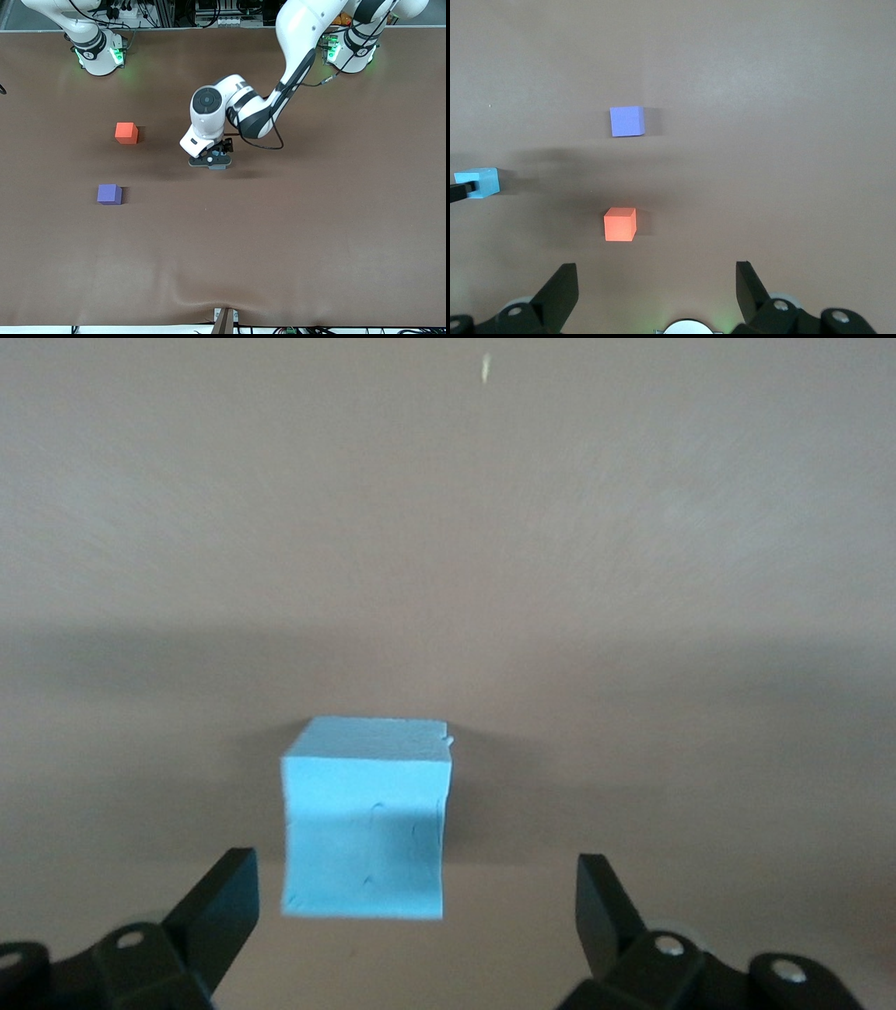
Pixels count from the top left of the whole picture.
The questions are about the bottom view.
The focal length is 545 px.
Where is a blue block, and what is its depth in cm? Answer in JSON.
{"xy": [367, 818], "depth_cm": 19.3}
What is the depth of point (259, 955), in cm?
26.4
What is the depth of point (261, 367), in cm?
22.1
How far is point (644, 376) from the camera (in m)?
0.226
